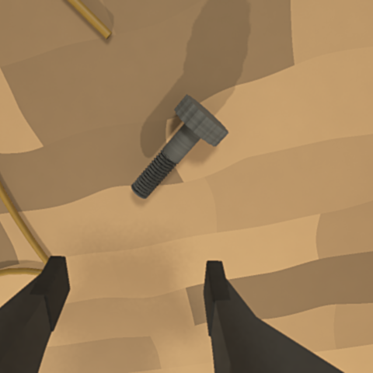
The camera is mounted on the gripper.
Operator: Identify whichever of the point at (58, 362) and the bolt near (180, 144) lies farther from the camera.
Robot: the point at (58, 362)
Operator: What is the distance between the camera and the point at (197, 169) (inches)?
Robot: 7.2 inches
Operator: I'm trying to figure out if the point at (105, 247) or the point at (75, 157) is closer to the camera. Which?
Robot: the point at (75, 157)
Operator: Need depth of the point at (150, 197) from the camera. I need it in inches.
Robot: 7.5 inches
Operator: Depth estimate for the point at (167, 332), please. I need it in inches.
Robot: 9.6 inches
Operator: camera to the point at (311, 178) distance pls
I need it in inches.
Robot: 7.4 inches
